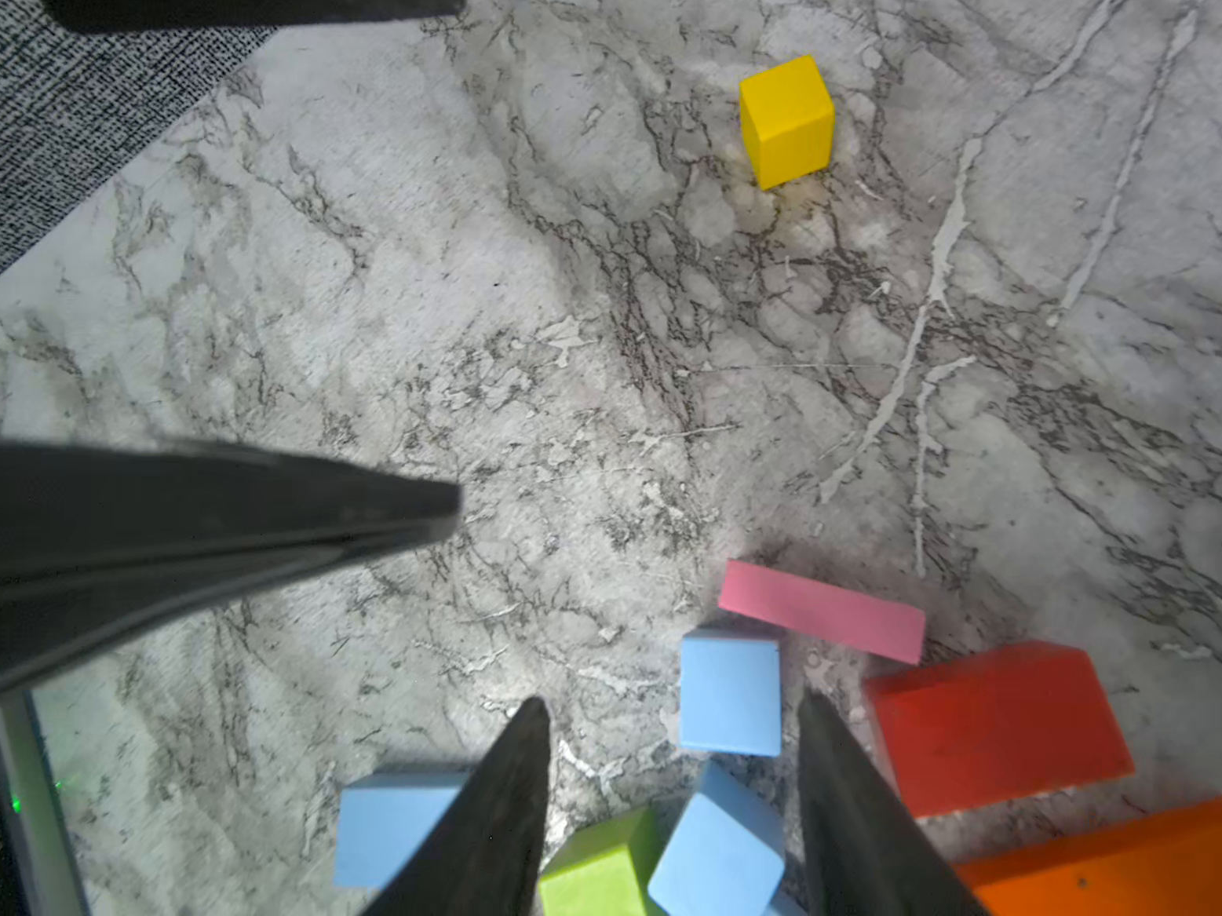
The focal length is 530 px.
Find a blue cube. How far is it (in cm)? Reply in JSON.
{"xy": [392, 806], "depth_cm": 18.5}
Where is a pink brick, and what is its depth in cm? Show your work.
Position in the image: (832, 613)
Endpoints: (724, 585), (923, 638)
Apparent size = √((923 − 724)² + (638 − 585)²) = 206 px
True size ≈ 6.1 cm
Depth = focal length × true size ÷ apparent size = 530 × 6.1 ÷ 206 = 15.7 cm
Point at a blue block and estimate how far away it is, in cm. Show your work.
Position in the image: (727, 688)
Endpoints: (681, 691), (780, 694)
Apparent size = √((780 − 681)² + (694 − 691)²) = 99 px
True size ≈ 3.0 cm
Depth = focal length × true size ÷ apparent size = 530 × 3.0 ÷ 99 = 16.1 cm
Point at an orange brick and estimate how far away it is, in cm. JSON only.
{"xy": [1193, 862], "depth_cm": 14.4}
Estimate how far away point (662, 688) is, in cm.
19.4
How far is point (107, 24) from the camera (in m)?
0.096
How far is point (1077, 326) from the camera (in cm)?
19.9
